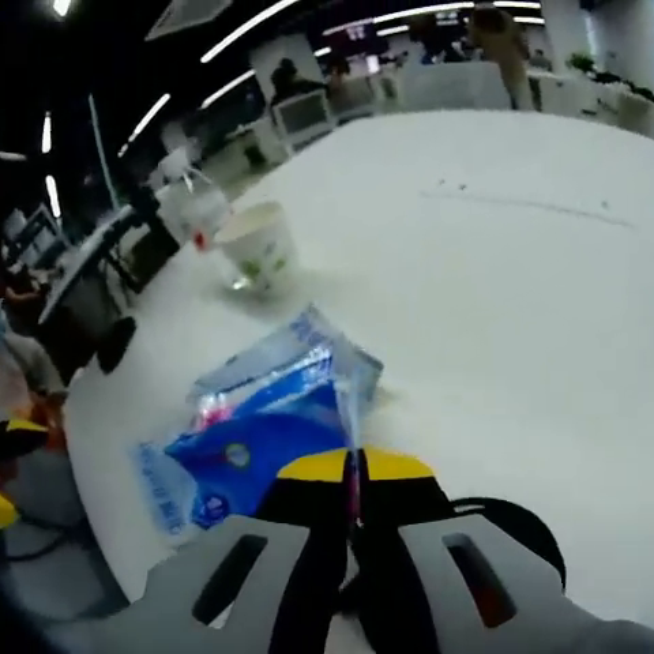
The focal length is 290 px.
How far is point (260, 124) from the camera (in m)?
3.188
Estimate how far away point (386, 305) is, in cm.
23.5
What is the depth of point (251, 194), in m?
0.586
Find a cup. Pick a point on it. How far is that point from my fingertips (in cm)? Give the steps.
Where the fingertips would meet: at (370, 437), depth ≈ 12.8 cm
Cup: at (255, 239), depth ≈ 23.2 cm
Forward = object depth − fingertip depth = 23.2 − 12.8 = 10.4 cm
Right of the fingertips ≈ -8.9 cm
Down from the fingertips ≈ -12.4 cm
Distance = √(forward² + right² + down²) = √(10.4² + (-8.9)² + (-12.4)²) = 18.5 cm
